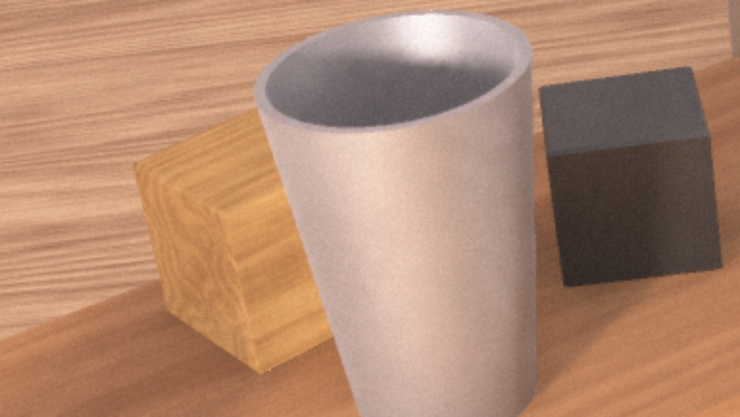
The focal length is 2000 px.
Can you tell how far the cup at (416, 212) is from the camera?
489 mm
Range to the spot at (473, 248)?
500 mm
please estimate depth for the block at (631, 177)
571 mm
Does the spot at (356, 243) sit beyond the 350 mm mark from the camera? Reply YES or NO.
YES
